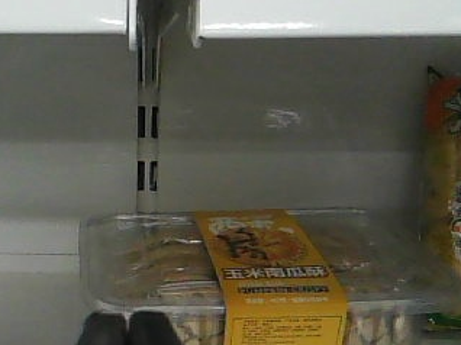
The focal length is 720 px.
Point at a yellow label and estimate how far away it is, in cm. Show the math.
Location: (286, 299)
Edge pixels: (226, 313), (345, 296)
Size in pixels = sqrt((345 - 226)**2 + (313 - 296)**2) = 120 px
Actual size ~ 7.2 cm
Depth = focal length * actual size / size in pixels = 720 * 7.2 / 120 = 43.2 cm
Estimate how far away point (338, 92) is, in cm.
59.1
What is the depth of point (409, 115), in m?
0.595
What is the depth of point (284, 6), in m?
0.209
